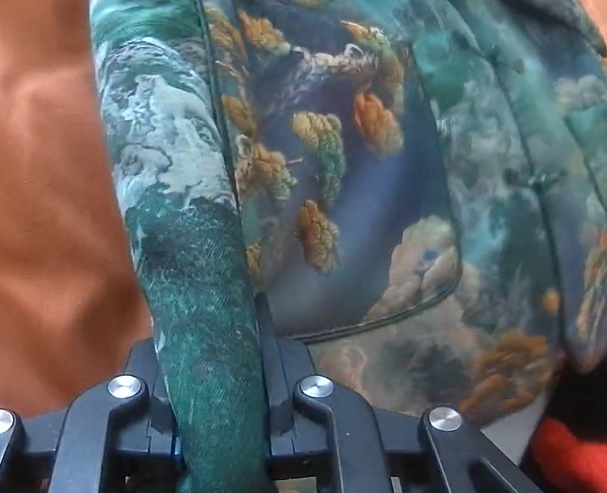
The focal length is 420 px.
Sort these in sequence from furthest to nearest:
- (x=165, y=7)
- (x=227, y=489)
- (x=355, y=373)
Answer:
1. (x=355, y=373)
2. (x=165, y=7)
3. (x=227, y=489)

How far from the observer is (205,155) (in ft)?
0.321

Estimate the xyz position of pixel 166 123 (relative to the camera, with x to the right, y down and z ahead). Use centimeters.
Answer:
(-3.3, -3.0, 9.6)

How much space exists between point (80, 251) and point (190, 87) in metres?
0.074

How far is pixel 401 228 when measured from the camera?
6.90 inches

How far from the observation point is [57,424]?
6.8cm

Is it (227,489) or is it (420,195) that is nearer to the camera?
(227,489)

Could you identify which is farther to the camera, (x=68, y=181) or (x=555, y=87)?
(x=555, y=87)

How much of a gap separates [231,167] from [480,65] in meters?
0.239

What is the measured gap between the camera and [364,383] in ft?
0.507

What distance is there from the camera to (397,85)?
20.1 centimetres

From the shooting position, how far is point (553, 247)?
9.41 inches

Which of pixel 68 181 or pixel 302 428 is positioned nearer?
pixel 302 428

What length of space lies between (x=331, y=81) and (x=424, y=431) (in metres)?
0.151

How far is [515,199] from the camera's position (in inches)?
8.89

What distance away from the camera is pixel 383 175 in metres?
0.178

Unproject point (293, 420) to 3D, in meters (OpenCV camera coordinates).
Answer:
(-0.001, 0.035, 0.080)

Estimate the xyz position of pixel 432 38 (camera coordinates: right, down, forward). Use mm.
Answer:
(90, -131, 241)

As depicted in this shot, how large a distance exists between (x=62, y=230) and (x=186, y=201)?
72mm

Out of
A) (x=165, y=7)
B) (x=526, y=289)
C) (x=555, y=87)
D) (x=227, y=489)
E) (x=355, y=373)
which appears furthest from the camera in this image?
(x=555, y=87)

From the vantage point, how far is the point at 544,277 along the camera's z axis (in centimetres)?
22.5

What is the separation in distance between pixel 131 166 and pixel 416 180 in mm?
134

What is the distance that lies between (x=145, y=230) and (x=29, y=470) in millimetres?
58
